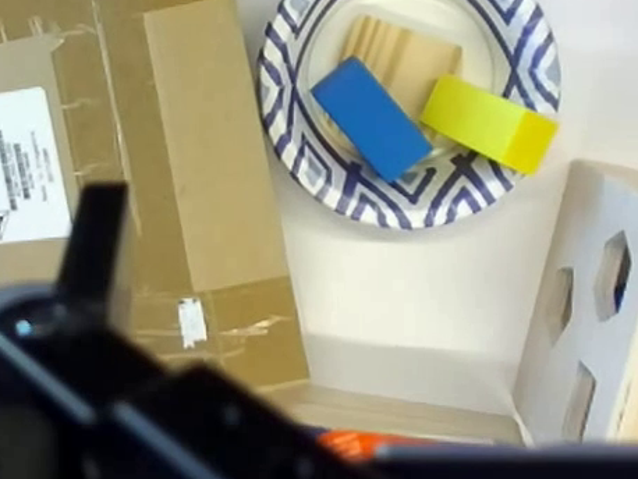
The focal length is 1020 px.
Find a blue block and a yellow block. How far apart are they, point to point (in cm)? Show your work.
Blue block: pixel (392, 145), depth ≈ 52.2 cm
Yellow block: pixel (498, 127), depth ≈ 49.6 cm
Gap across the image ≈ 4.8 cm
Depth gap = 52.2 - 49.6 = 2.6 cm
Straight-line distance = √(gap across the image² + depth gap²) = √(4.8² + 2.6²) = 5.5 cm
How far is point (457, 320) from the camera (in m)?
0.570
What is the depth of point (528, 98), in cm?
52.9
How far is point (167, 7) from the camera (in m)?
0.493
